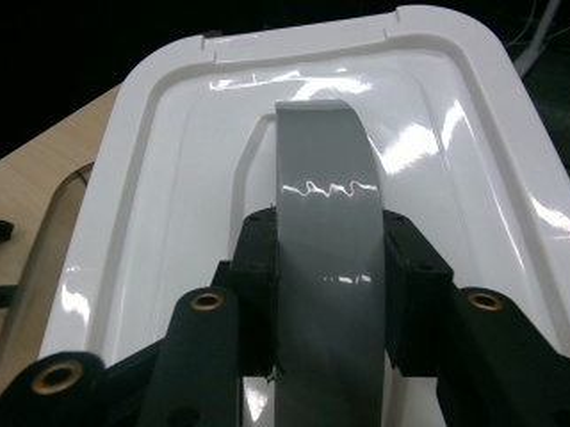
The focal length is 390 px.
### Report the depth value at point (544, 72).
63.8 in

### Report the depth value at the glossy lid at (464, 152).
5.6 in

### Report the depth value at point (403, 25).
6.9 in

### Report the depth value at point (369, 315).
3.2 in

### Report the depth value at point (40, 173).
19.8 in

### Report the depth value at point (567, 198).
4.4 in

